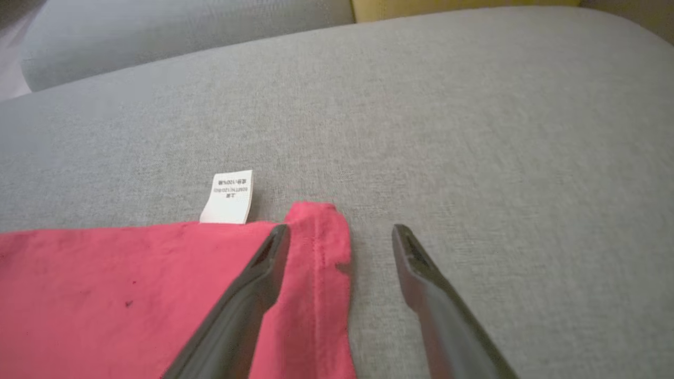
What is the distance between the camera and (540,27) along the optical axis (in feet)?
0.74

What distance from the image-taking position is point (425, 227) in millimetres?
141

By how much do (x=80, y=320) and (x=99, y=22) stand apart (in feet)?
1.46

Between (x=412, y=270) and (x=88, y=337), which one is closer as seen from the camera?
(x=412, y=270)

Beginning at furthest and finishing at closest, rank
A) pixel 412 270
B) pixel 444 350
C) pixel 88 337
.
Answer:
pixel 88 337 > pixel 412 270 > pixel 444 350

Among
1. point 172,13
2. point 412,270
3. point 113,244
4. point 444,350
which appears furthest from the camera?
point 172,13

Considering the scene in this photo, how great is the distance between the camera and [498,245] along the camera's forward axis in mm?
134

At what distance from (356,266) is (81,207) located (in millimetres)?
177

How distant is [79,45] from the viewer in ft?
1.16

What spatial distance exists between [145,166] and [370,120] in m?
0.15

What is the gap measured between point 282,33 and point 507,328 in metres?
0.44

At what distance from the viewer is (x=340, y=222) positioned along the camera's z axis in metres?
0.14

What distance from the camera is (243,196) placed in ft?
0.48

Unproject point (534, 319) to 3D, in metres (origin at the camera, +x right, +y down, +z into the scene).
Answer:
(0.092, 0.051, 0.119)

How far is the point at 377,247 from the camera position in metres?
0.14

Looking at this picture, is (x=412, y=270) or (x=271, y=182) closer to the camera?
(x=412, y=270)

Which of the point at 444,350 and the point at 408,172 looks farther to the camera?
the point at 408,172

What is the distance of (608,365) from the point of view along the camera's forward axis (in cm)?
11.0

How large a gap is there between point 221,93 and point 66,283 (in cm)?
15.6

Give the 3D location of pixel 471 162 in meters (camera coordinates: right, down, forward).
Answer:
(0.081, -0.029, 0.157)

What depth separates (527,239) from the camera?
13.5cm

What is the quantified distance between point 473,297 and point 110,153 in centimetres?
24.6

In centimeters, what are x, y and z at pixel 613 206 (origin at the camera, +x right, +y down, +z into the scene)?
(15.6, -0.2, 14.0)
